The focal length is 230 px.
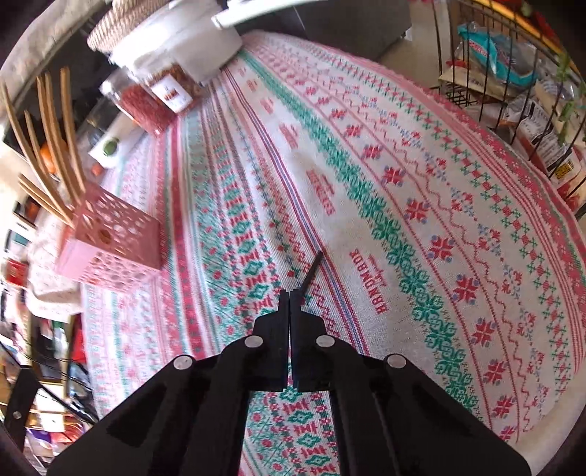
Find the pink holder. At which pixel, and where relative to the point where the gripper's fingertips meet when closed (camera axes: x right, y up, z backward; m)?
[110, 241], offset (-0.151, 0.037, -0.017)

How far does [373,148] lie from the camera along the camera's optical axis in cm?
14.9

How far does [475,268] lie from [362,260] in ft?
0.231

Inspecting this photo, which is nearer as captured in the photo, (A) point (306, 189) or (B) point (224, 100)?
(A) point (306, 189)

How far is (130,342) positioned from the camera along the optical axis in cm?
18.7

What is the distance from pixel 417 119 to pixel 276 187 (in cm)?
12.7

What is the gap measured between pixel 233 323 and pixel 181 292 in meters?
0.063

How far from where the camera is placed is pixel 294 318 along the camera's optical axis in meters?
0.094

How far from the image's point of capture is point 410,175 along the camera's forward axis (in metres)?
0.129

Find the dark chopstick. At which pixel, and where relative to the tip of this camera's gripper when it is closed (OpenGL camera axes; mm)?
[310, 270], offset (12, 19, -9)

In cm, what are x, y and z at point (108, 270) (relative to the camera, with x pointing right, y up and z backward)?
(-16.7, -2.7, -15.9)

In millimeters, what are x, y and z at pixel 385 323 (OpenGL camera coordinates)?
(52, -44, -108)

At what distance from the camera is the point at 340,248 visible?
13.5 centimetres

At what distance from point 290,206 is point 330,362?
116mm

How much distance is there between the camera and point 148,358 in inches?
6.71

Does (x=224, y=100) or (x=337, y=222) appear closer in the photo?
(x=337, y=222)

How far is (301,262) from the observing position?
14.3 centimetres

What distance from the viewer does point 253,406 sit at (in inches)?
4.69

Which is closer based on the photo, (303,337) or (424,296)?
(303,337)
